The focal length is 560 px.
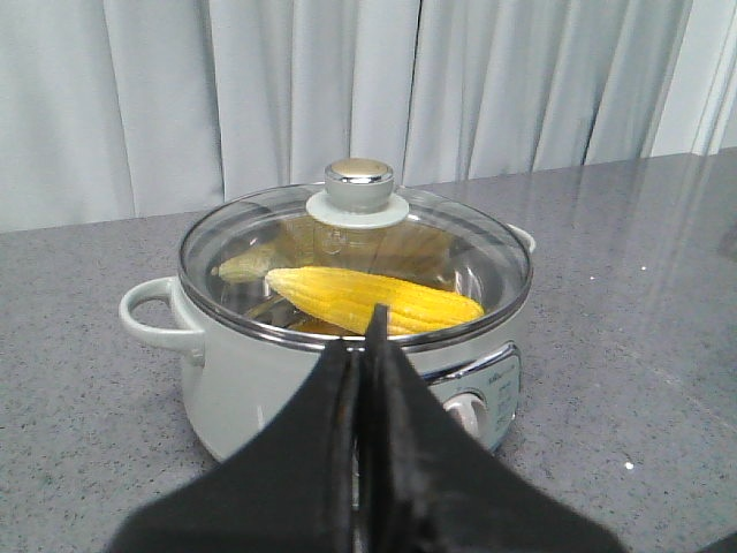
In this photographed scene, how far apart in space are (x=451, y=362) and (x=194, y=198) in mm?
569

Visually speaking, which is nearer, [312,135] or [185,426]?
[185,426]

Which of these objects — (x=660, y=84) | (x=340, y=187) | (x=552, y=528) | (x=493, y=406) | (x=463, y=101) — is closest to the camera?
(x=552, y=528)

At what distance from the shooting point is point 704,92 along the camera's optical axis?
3.501ft

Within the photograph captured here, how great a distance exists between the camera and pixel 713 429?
44.0cm

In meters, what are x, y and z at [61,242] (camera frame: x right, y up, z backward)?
(-0.370, 0.010, -0.684)

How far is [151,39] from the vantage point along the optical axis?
0.668m

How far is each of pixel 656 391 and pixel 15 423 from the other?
0.506 metres

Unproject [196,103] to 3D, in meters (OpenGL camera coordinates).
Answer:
(-0.221, 0.188, -0.723)

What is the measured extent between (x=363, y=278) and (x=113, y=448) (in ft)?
0.704

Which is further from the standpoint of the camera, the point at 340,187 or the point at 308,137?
the point at 308,137

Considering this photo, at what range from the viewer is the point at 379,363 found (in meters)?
0.109

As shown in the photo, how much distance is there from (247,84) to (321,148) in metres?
0.148

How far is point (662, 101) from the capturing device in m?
1.080

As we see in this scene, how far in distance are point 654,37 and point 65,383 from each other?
3.389ft

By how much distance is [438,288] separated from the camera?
43.0cm

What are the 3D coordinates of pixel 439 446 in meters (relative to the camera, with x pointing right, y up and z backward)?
(0.009, -0.027, -0.077)

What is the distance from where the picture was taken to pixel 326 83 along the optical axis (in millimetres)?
793

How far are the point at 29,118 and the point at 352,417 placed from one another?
0.705 meters

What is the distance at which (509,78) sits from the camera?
35.57 inches

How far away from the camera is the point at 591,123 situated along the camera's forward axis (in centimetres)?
102.9

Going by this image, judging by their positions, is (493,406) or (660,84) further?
(660,84)

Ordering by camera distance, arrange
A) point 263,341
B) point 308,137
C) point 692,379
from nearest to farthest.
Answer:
point 263,341 → point 692,379 → point 308,137
